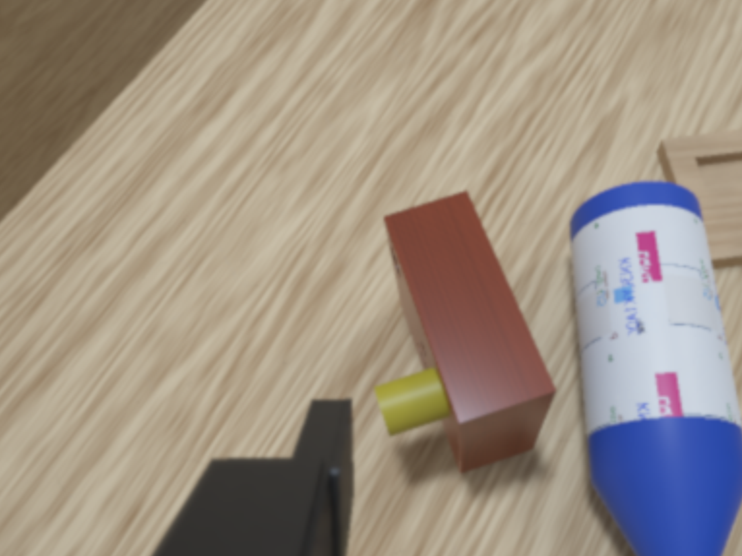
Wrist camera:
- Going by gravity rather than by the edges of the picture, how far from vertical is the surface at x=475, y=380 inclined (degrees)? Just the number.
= 90
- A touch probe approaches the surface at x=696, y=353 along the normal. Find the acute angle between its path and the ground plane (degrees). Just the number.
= 73
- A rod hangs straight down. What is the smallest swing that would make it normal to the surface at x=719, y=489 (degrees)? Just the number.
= 36
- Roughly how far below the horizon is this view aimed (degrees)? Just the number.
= 59
